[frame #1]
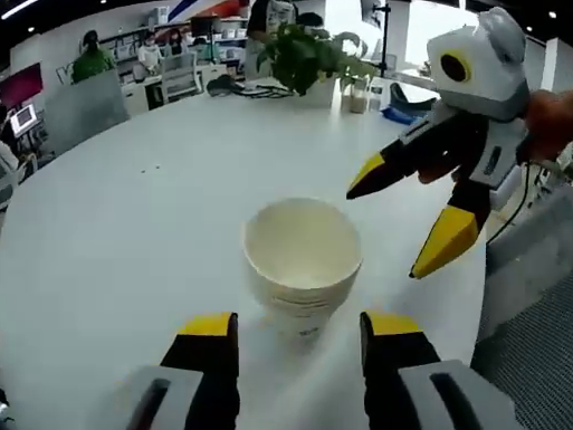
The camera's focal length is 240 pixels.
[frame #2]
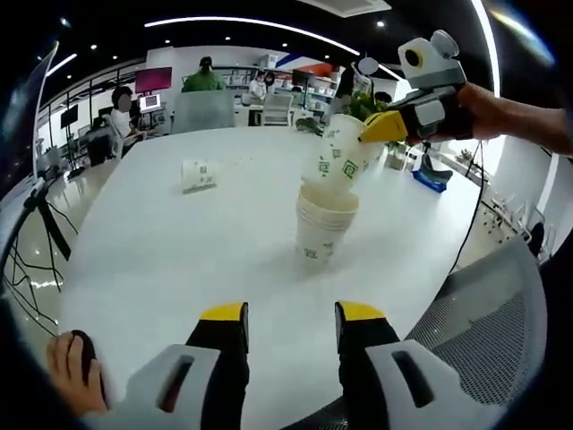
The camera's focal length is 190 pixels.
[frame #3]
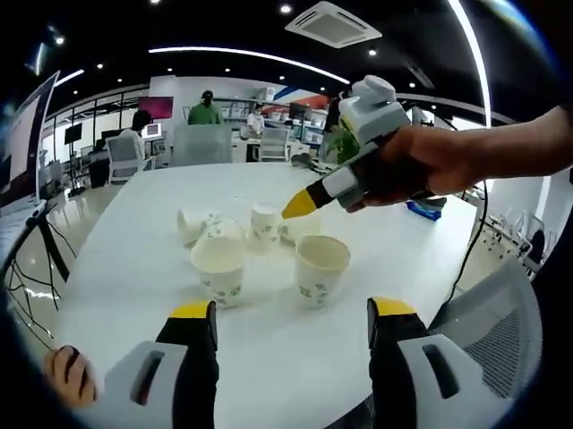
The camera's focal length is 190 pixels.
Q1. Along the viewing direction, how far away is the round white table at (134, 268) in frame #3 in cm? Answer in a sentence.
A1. Its depth is about 25.3 cm.

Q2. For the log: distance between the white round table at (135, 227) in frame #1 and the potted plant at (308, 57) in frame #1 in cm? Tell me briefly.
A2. ~61.6 cm

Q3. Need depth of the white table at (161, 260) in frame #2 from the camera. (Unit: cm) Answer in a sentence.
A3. It's about 23.0 cm away.

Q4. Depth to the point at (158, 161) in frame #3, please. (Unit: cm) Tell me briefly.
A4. Maybe 346.4 cm.

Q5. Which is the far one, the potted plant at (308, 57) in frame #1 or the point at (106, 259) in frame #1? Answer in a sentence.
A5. The potted plant at (308, 57) in frame #1 is farther.

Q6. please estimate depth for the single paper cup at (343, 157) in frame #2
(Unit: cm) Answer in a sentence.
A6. The depth is 17.6 cm.

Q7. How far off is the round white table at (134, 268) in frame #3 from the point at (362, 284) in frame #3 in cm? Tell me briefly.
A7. roughly 42.9 cm

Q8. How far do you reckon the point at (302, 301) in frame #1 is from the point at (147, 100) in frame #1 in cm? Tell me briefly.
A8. Looks like 280.7 cm.

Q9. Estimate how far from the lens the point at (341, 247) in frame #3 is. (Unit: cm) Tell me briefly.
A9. Roughly 24.6 cm.

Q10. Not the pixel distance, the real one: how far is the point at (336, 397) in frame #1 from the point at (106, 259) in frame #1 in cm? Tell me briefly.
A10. roughly 32.6 cm

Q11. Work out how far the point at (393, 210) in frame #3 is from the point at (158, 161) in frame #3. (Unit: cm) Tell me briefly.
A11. roughly 461.7 cm

